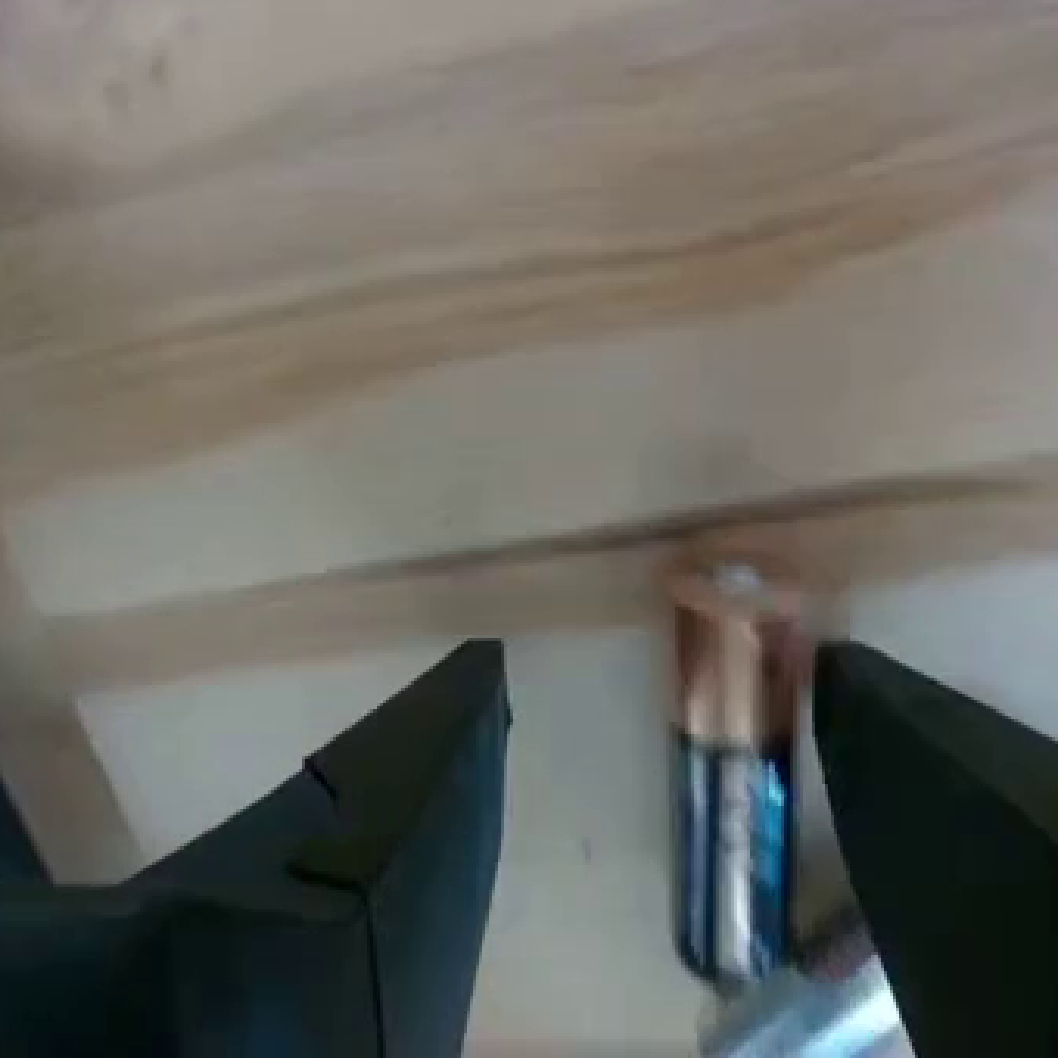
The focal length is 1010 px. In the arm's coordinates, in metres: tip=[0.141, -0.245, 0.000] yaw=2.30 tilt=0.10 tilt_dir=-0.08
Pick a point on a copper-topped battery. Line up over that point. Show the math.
Copper-topped battery: at (742, 605)
Spot straight below the gripper: (652, 643)
Error right in the image ≈ 0.009 m
Error up in the image ≈ 0.009 m
Image right, in the arm's axes = (cos(yaw), sin(yaw)) = (cos(2.30), sin(2.30)) = (-0.666, 0.746)
Image up, in the arm's axes = (-sin(yaw), cos(yaw)) = (-0.746, -0.666)
Move = error right * image right + error up * image up = 0.009 * (-0.666, 0.746) + 0.009 * (-0.746, -0.666) = (-0.013, 0.001) m
Goal = tip + move = (0.141, -0.245) + (-0.013, 0.001) = (0.128, -0.244) m
Distance to move = sqrt((-0.013)^2 + 0.001^2) = 0.013 m
Lined up to begin with (within 0.02 m)? 0.013 < 0.02, so yes
